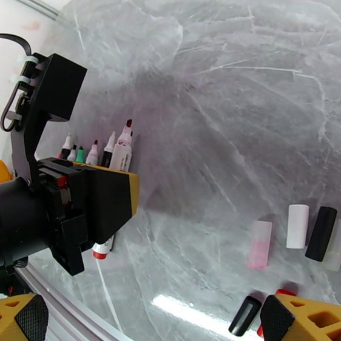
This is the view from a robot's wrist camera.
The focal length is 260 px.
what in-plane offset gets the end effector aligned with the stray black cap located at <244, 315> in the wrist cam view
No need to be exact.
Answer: Right: 7 cm / down: 8 cm
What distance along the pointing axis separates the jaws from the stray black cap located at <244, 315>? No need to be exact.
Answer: Approx. 5 cm
